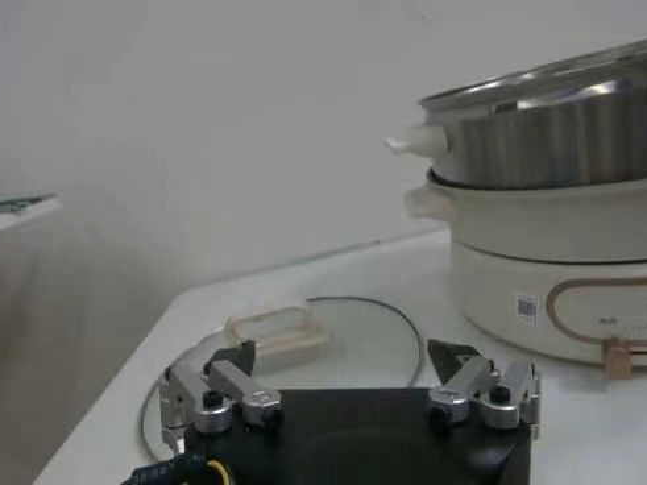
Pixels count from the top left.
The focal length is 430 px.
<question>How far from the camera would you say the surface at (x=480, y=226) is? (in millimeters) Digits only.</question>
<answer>351</answer>
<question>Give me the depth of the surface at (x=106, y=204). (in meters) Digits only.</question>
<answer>0.727</answer>
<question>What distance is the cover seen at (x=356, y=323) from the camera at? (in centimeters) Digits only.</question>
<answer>49.1</answer>
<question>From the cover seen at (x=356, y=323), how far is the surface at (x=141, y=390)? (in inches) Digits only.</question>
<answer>9.8</answer>
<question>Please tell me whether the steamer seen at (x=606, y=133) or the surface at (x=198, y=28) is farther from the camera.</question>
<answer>surface at (x=198, y=28)</answer>
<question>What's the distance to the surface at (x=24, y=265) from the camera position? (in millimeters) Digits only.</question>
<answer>764</answer>
